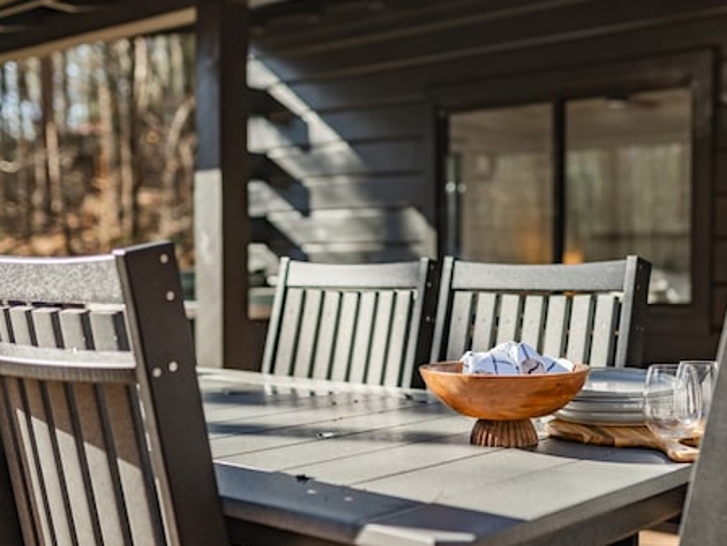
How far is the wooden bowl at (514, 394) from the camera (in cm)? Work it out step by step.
Opposite edges: (420, 374), (586, 380)
Real size: about 25.3 cm
Size in pixels = sqrt((586 - 420)^2 + (380 - 374)^2) = 166 px
Focal length: about 970 px
Depth = focal length * real size / size in pixels = 970 * 25.3 / 166 = 147.8 cm
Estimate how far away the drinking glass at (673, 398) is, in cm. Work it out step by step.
Opposite edges: (675, 364), (675, 442)
Real size: about 12.1 cm
Size in pixels = 442 - 364 = 78 px
Depth = focal length * real size / size in pixels = 970 * 12.1 / 78 = 150.5 cm
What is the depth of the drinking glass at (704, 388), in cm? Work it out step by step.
Opposite edges: (698, 360), (695, 438)
Real size: about 12.2 cm
Size in pixels = sqrt((698 - 695)^2 + (438 - 360)^2) = 78 px
Depth = focal length * real size / size in pixels = 970 * 12.2 / 78 = 151.7 cm
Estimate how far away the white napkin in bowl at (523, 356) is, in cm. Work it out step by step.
Opposite edges: (462, 367), (574, 364)
Real size: about 17.8 cm
Size in pixels = sqrt((574 - 462)^2 + (367 - 364)^2) = 112 px
Depth = focal length * real size / size in pixels = 970 * 17.8 / 112 = 154.2 cm
